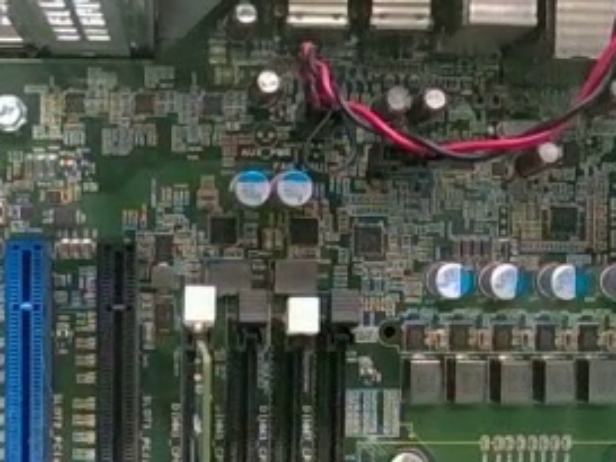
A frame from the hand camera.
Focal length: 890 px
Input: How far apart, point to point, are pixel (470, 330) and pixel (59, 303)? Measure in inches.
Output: approx. 3.8 in
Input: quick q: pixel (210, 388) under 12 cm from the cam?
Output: no
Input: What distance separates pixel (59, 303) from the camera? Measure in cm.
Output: approx. 20.1 cm
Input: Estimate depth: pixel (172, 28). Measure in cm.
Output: approx. 20.7 cm
